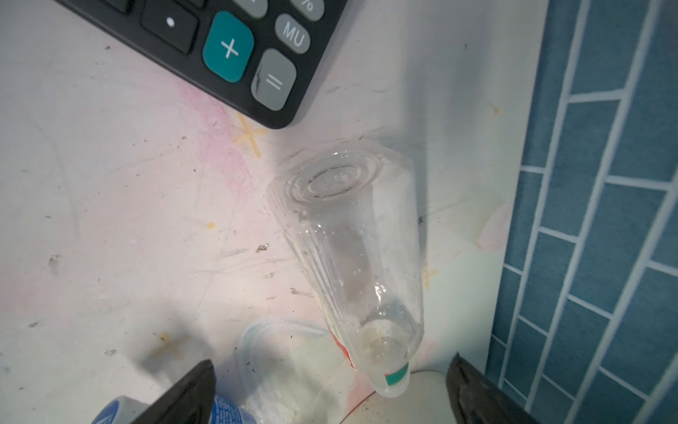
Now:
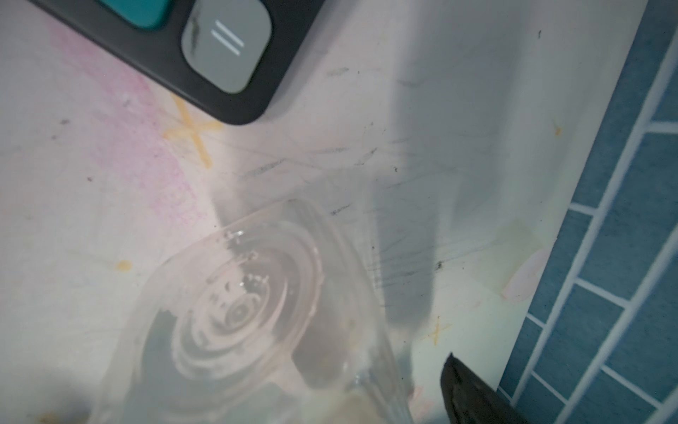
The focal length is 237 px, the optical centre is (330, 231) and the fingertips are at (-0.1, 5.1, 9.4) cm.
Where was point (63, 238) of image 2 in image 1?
[179, 208]
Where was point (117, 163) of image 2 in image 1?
[209, 159]
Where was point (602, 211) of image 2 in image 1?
[549, 169]
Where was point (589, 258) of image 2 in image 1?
[546, 208]
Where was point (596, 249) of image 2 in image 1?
[549, 200]
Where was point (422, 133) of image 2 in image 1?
[393, 122]
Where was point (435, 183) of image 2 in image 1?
[408, 156]
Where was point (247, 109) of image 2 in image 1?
[283, 119]
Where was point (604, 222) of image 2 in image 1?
[551, 177]
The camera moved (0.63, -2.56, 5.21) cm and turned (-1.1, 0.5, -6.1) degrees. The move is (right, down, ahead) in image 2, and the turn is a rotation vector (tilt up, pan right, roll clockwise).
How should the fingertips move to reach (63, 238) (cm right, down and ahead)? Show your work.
Same point in image 1: (179, 208)
Lens distortion: small
Without the rotation = (179, 208) rotated by (1.1, -0.5, 6.1) degrees = (179, 187)
Shift in x = 179 - 63 = 116 px
Pixels from centre = 179 - 330 = -151 px
Depth = (focal length * move right - pixels from centre * move ahead) / shift = (237 * 0.63 - (-151) * 5.21) / 116 = (149.31 - (-786.71)) / 116 = 936.02 / 116 = 8.1 cm
Right of the camera = (x - centre x) * depth / focal length = (63 - 330) * 8.1 / 237 = -9.1 cm
Down from the camera = (y - centre y) * depth / focal length = (238 - 231) * 8.1 / 237 = 0.2 cm
From the fingertips = (right, down, depth) - fingertips = (-9.1, 0.2, 8.1) - (-0.1, 5.1, 9.4) = (-9.0, -4.9, -1.3) cm
Between the fingers? no
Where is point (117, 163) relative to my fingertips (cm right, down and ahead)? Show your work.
Same point in image 1: (209, 159)
Lens distortion: small
Without the rotation = (209, 159) rotated by (1.1, -0.5, 6.1) degrees = (214, 141)
Shift in x = 214 - 117 = 97 px
Pixels from centre = 214 - 330 = -116 px
Depth = (focal length * move right - pixels from centre * move ahead) / shift = (237 * 0.63 - (-116) * 5.21) / 97 = (149.31 - (-604.36)) / 97 = 753.67 / 97 = 7.8 cm
Right of the camera = (x - centre x) * depth / focal length = (117 - 330) * 7.8 / 237 = -7.0 cm
Down from the camera = (y - centre y) * depth / focal length = (163 - 231) * 7.8 / 237 = -2.2 cm
From the fingertips = (right, down, depth) - fingertips = (-7.0, -2.2, 7.8) - (-0.1, 5.1, 9.4) = (-6.9, -7.3, -1.6) cm
Between the fingers? no
